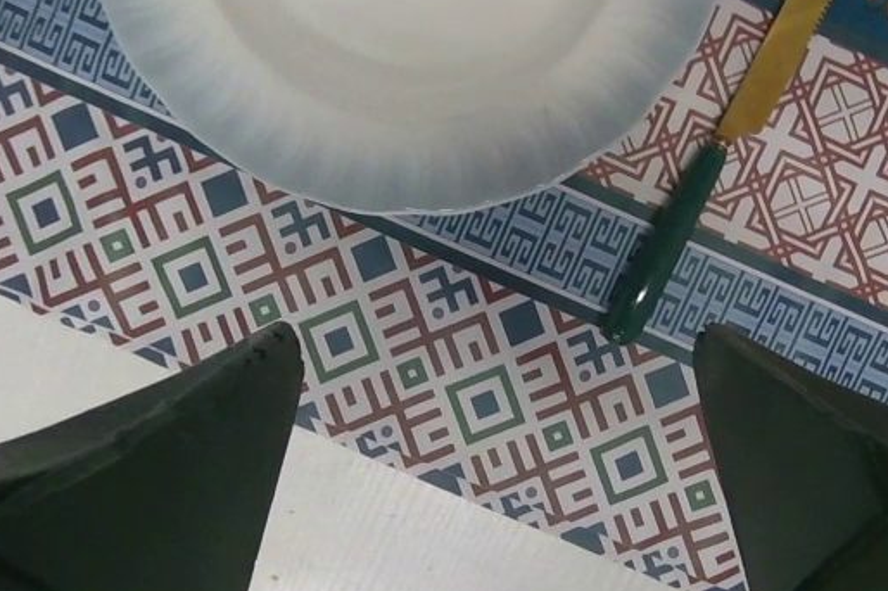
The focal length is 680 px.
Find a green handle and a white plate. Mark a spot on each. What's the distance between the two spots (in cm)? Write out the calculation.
Green handle: pixel (653, 263), depth ~ 25.1 cm
White plate: pixel (396, 26), depth ~ 24.3 cm
Offset across the image ~ 12.8 cm
Depth offset = 25.1 - 24.3 = 0.8 cm
Straight-line distance = sqrt(offset across the image**2 + depth offset**2) = sqrt(12.8**2 + 0.8**2) = 12.8 cm
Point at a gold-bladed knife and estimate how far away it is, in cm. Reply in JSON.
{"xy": [781, 52], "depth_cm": 24.8}
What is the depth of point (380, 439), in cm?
26.5
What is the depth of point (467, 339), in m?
0.261
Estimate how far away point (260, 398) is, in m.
0.125
